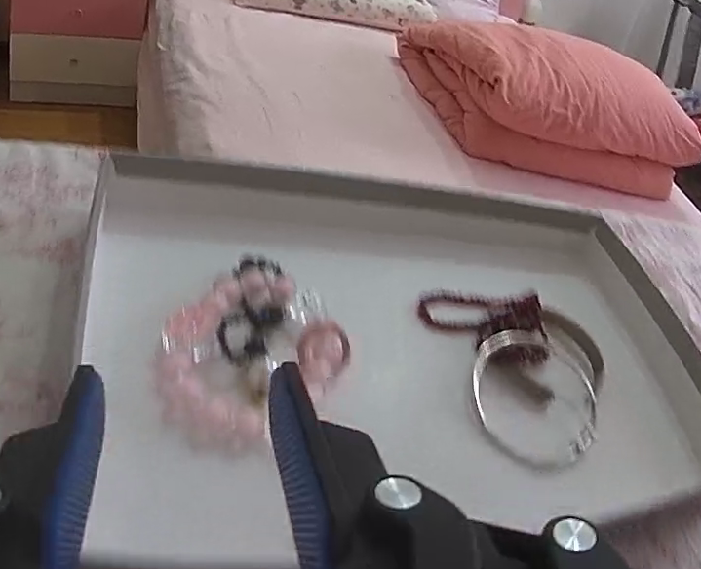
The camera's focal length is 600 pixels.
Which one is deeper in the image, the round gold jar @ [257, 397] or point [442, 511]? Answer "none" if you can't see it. none
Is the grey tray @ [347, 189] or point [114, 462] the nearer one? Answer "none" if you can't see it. Point [114, 462]
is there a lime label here No
